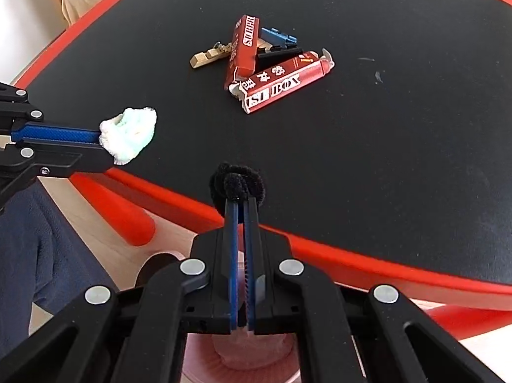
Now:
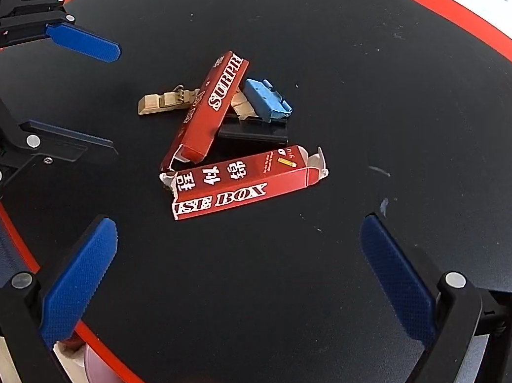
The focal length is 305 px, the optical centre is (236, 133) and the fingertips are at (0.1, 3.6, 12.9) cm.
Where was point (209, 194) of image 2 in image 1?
[266, 87]
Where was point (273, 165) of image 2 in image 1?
[298, 63]
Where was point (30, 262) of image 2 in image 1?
[157, 189]
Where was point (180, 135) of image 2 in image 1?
[231, 66]
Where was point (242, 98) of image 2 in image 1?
[261, 41]
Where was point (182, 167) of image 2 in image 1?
[242, 78]
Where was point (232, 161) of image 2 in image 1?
[273, 66]
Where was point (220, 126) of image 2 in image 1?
[256, 54]
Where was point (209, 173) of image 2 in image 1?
[261, 76]
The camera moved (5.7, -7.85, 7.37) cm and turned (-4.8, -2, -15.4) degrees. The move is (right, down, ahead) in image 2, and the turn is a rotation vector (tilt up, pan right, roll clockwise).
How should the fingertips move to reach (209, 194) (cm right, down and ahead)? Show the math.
Match in image 1: (266, 87)
Lens distortion: small
Without the rotation = (266, 87) rotated by (4.8, 2, 15.4) degrees = (292, 72)
Parallax in y = 72 - 194 = -122 px
Pixels from centre = 72 - 133 = -61 px
Depth = (focal length · move down - pixels from centre · move ahead) / parallax = (305 · (-7.85) - (-61) · 7.37) / (-122) = (-2394.25 - (-449.57)) / (-122) = -1944.68 / (-122) = 15.9 cm
Right of the camera = (x - centre x) · depth / focal length = (209 - 236) · 15.9 / 305 = -1.4 cm
Down from the camera = (y - centre y) · depth / focal length = (194 - 133) · 15.9 / 305 = 3.2 cm
Offset = (right, down, depth) - fingertips = (-1.4, 3.2, 15.9) - (0.1, 3.6, 12.9) = (-1.5, -0.4, 3.0) cm
Would closing now pinch that exact spot? no
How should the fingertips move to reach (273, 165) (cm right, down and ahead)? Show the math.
Match in image 1: (298, 63)
Lens distortion: small
Without the rotation = (298, 63) rotated by (4.8, 2, 15.4) degrees = (331, 56)
Parallax in y = 56 - 165 = -109 px
Pixels from centre = 56 - 133 = -77 px
Depth = (focal length · move down - pixels from centre · move ahead) / parallax = (305 · (-7.85) - (-77) · 7.37) / (-109) = (-2394.25 - (-567.49)) / (-109) = -1826.76 / (-109) = 16.8 cm
Right of the camera = (x - centre x) · depth / focal length = (273 - 236) · 16.8 / 305 = 2.0 cm
Down from the camera = (y - centre y) · depth / focal length = (165 - 133) · 16.8 / 305 = 1.8 cm
Offset = (right, down, depth) - fingertips = (2.0, 1.8, 16.8) - (0.1, 3.6, 12.9) = (1.9, -1.8, 3.9) cm
Would closing now pinch that exact spot? no
